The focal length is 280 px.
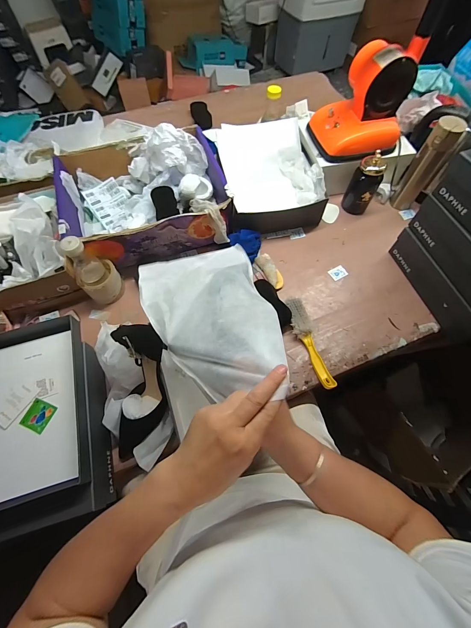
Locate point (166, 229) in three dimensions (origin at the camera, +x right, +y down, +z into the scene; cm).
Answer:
(-16.7, -20.5, 66.9)

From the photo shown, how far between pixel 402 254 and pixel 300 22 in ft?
7.45

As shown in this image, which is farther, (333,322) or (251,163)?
(251,163)

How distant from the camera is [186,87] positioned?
6.803 ft

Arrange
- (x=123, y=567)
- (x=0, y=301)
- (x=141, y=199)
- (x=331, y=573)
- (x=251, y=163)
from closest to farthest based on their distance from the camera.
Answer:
(x=331, y=573), (x=123, y=567), (x=0, y=301), (x=141, y=199), (x=251, y=163)

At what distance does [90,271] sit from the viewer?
0.65 meters

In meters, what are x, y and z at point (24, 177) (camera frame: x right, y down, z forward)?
(-0.590, -0.381, 0.775)

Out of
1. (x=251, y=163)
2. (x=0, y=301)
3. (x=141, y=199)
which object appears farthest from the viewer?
(x=251, y=163)

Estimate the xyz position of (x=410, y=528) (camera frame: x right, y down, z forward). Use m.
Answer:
(0.208, 0.254, 0.329)

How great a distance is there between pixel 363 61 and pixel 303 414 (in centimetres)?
84.7

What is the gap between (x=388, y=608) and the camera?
7.71 inches

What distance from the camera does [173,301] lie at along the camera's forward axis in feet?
1.45

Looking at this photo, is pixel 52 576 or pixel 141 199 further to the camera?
pixel 141 199

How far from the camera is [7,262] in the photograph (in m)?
0.62

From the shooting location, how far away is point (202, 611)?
22.8cm

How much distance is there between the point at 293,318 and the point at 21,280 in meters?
0.62

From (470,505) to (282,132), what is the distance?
1.23 metres

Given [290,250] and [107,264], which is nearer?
[107,264]

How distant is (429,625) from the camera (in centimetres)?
18.2

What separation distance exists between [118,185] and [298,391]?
74.8 cm

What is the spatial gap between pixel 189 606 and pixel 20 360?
522mm

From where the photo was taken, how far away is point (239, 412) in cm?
27.1

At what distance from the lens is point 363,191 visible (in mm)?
768
